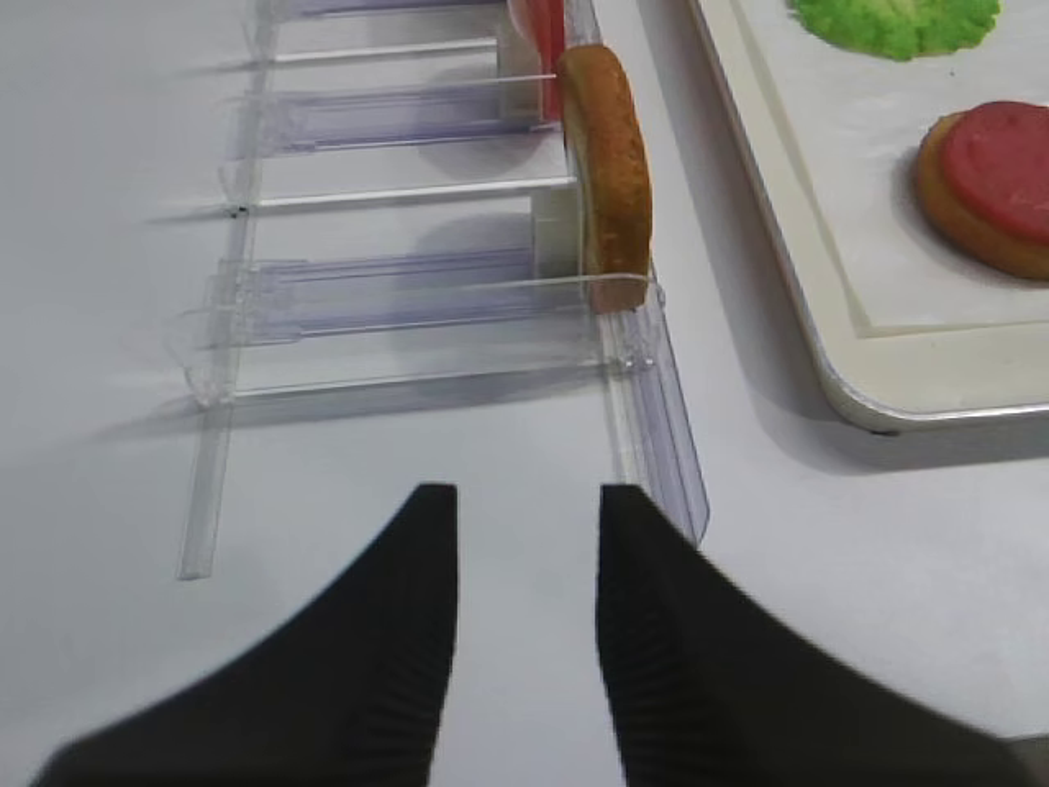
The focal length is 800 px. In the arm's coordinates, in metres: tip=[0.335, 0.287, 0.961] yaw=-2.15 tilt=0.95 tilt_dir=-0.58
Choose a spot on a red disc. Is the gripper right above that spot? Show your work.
Red disc: pixel (995, 148)
Spot straight below the gripper: (529, 716)
Error right in the image ~ 0.207 m
Error up in the image ~ 0.223 m
Image right, in the arm's axes = (cos(yaw), sin(yaw)) = (cos(-2.15), sin(-2.15)) = (-0.547, -0.837)
Image up, in the arm's axes = (-sin(yaw), cos(yaw)) = (0.837, -0.547)
Move = error right * image right + error up * image up = 0.207 * (-0.547, -0.837) + 0.223 * (0.837, -0.547) = (0.073, -0.295) m
Goal = tip + move = (0.335, 0.287) + (0.073, -0.295) = (0.408, -0.008) m
Length of the move = sqrt(0.073**2 + (-0.295)**2) = 0.304 m
Lined up (within 0.02 m)? 0.304 >= 0.02, so no
